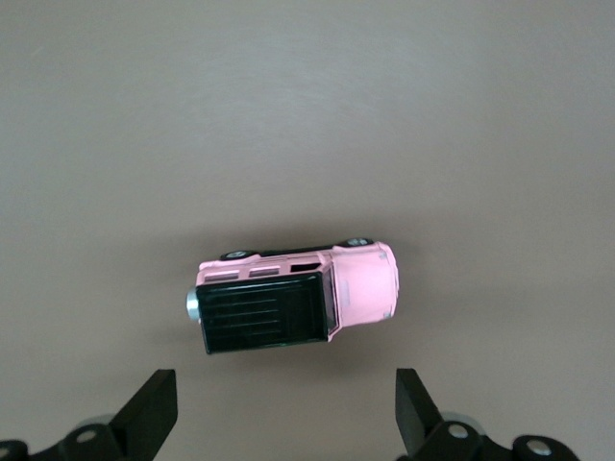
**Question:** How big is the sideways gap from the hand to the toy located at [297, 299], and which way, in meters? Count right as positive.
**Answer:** 0.003

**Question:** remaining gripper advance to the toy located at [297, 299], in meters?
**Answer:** 0.041

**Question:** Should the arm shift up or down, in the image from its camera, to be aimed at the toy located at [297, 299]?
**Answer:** up

